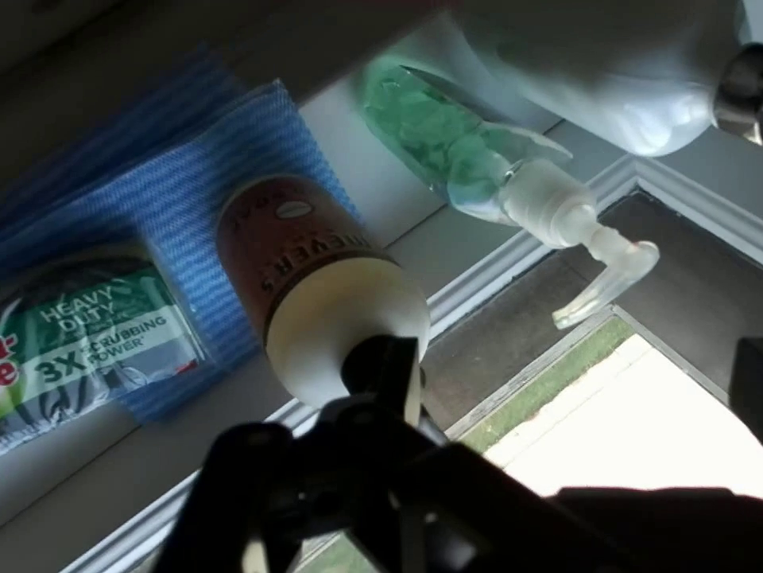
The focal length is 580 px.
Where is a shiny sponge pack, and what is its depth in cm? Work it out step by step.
Position in the image: (91, 343)
Opposite edges: (25, 271), (84, 413)
Size in the image = sqrt((84 - 25)**2 + (413 - 271)**2) = 154 px
Actual size ~ 7.4 cm
Distance = focal length * actual size / size in the image = 580 * 7.4 / 154 = 27.9 cm
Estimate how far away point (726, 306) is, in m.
0.38
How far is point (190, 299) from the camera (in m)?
0.30
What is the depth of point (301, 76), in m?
0.29
